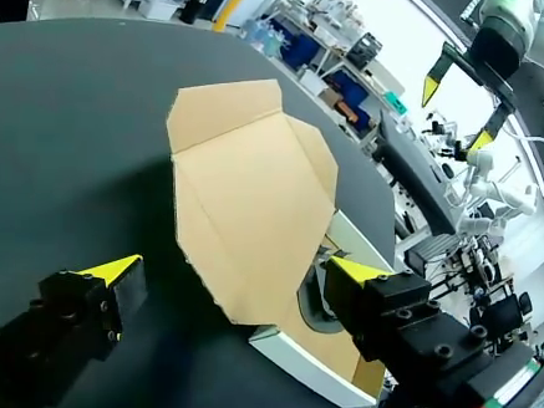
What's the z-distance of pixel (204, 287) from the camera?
It's roughly 20.0 centimeters from the lens.
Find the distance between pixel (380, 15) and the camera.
Approximately 345.4 centimeters.
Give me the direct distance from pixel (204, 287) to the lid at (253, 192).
Best guess: 8.7 centimeters.
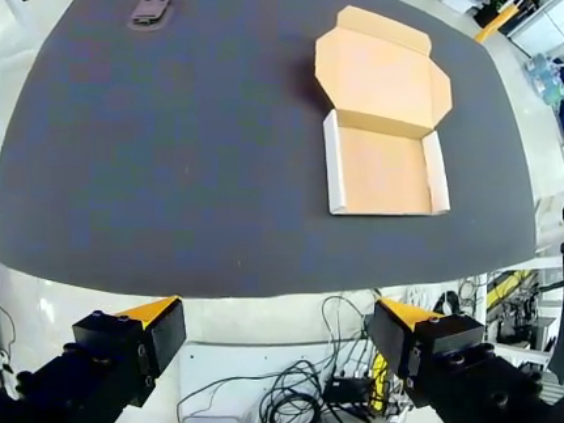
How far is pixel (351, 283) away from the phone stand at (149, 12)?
About 55.5 centimeters apart.
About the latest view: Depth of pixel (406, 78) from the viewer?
Roughly 37.6 centimeters from the viewpoint.
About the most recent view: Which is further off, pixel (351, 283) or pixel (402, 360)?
It would be pixel (351, 283).
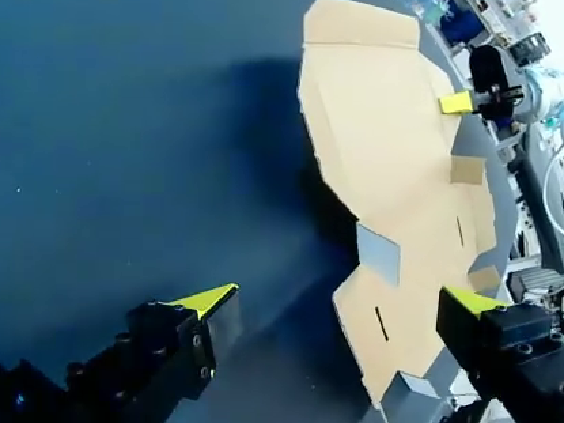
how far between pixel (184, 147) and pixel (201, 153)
It's about 1.5 centimeters.
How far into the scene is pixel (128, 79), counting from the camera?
That's 19.5 centimeters.
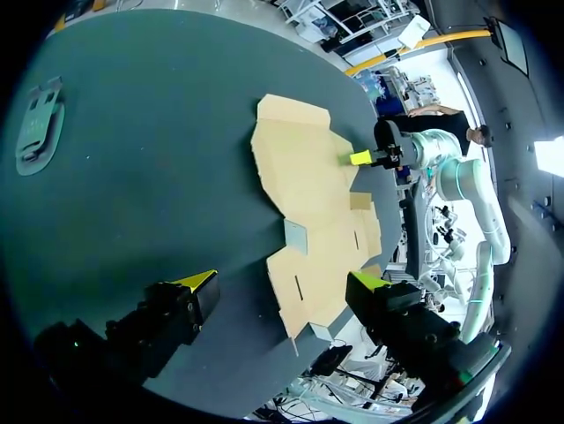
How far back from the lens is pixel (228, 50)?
I'd say 21.0 centimeters.
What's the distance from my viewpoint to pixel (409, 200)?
About 114.5 centimeters from the camera.
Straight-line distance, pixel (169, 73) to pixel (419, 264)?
I'd say 176.0 centimeters.
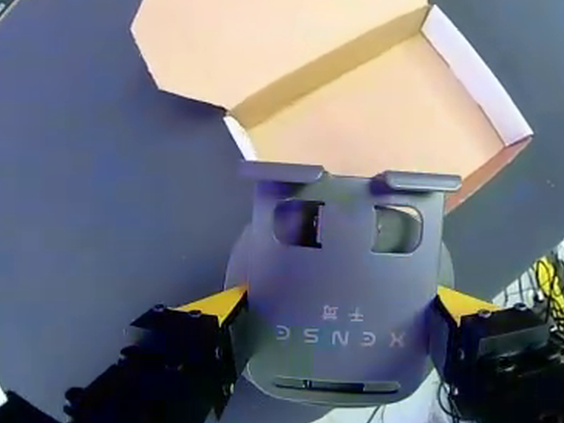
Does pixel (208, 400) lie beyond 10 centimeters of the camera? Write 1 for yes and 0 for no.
0
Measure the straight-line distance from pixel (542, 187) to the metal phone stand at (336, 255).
About 26.3 centimeters.
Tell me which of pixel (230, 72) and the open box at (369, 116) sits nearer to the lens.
That's pixel (230, 72).
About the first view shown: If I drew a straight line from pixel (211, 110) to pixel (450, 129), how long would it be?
About 230.5 centimeters.
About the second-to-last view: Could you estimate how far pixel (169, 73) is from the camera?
Its depth is about 15.2 centimeters.
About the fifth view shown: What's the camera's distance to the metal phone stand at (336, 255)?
I'd estimate 8.9 centimeters.
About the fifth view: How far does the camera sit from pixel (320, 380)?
Roughly 9.3 centimeters from the viewpoint.
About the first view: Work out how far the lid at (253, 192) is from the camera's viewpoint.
Its depth is about 20.0 centimeters.
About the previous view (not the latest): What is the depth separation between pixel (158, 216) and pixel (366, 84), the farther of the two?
Roughly 261.2 centimeters.
